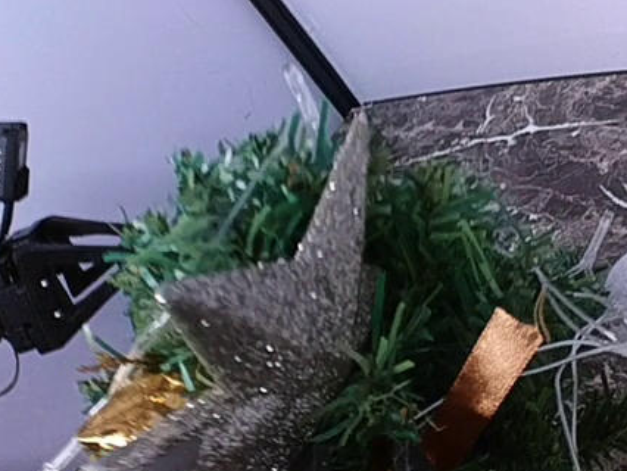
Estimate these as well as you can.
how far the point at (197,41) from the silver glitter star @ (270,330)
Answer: about 696mm
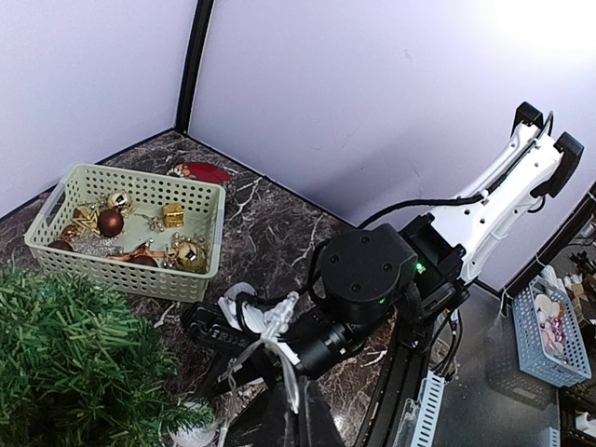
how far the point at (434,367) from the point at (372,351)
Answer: about 132mm
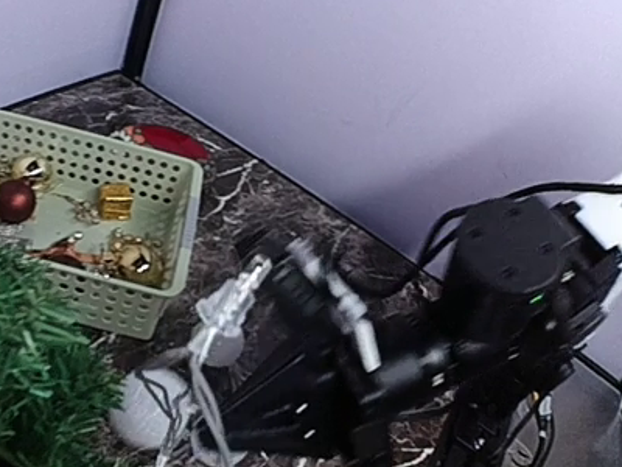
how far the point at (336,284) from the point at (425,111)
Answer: about 528mm
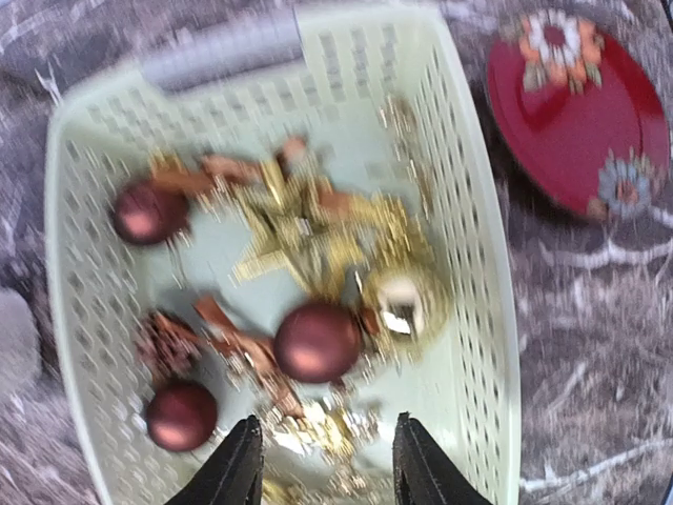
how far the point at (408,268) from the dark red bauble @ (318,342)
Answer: about 57mm
